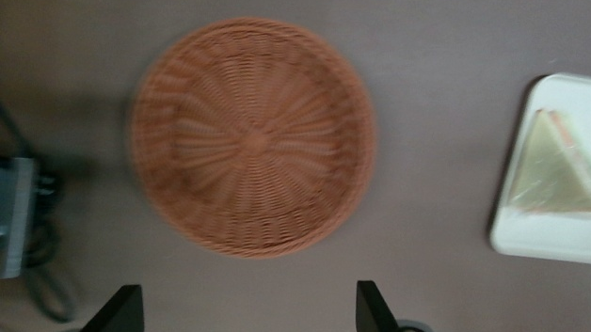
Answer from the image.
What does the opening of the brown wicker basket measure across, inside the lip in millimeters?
276 mm

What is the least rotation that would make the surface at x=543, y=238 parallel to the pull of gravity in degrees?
89 deg

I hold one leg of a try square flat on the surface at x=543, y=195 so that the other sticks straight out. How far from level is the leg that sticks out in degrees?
89 deg

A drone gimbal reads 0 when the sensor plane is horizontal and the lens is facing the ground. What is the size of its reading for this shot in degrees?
15 deg

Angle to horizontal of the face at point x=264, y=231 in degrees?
51 deg

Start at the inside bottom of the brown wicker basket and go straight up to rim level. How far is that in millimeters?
48 mm

